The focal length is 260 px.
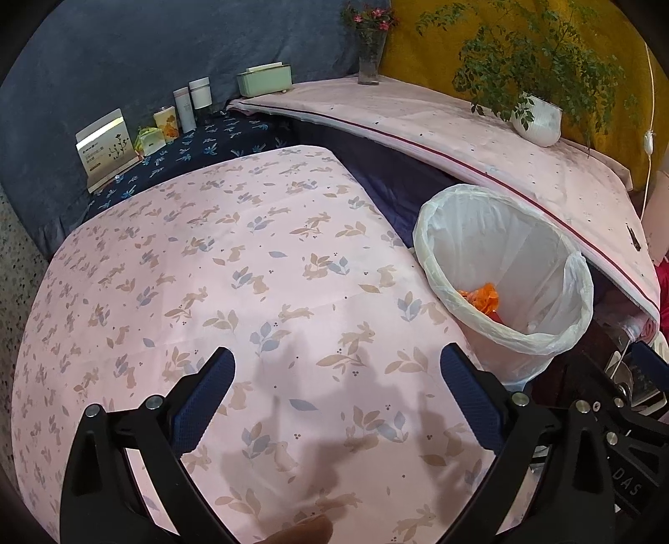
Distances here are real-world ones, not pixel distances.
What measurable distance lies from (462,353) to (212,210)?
1.155 feet

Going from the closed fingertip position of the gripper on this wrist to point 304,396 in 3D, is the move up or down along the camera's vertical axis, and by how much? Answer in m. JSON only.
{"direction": "down", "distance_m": 0.056}

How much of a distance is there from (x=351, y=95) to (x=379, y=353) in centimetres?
80.8

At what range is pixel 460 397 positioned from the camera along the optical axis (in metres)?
0.087

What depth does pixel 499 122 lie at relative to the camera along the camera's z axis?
1.903ft

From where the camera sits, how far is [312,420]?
159 mm

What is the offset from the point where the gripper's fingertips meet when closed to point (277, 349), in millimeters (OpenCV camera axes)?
(-46, 27, 65)

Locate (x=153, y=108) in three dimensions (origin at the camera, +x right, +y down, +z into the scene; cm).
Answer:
(-68.2, -61.0, 63.3)

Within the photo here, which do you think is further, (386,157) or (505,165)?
(386,157)

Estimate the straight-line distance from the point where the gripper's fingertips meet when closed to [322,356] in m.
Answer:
0.069

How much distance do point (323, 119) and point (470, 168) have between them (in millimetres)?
355

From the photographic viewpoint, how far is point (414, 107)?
0.593 meters

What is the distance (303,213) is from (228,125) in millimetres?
716

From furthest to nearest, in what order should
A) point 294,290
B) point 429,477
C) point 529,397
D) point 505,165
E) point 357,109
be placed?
1. point 357,109
2. point 505,165
3. point 294,290
4. point 429,477
5. point 529,397

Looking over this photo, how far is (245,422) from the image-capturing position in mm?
155

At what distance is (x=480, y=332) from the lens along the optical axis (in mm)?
186

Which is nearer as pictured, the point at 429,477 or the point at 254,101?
the point at 429,477

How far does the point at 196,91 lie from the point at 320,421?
3.562ft

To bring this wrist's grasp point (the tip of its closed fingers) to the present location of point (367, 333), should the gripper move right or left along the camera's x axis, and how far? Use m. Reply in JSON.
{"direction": "right", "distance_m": 0.026}

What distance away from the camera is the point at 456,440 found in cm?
13.9

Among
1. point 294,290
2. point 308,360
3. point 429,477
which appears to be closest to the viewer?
point 429,477

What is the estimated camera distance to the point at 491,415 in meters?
0.061

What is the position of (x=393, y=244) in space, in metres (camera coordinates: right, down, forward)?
(0.061, -0.029, 0.263)

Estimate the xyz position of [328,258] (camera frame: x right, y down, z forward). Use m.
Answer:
(-0.007, -0.013, 0.259)

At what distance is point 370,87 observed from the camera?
82.6cm

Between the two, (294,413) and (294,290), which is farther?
(294,290)

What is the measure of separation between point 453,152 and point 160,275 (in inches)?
18.32
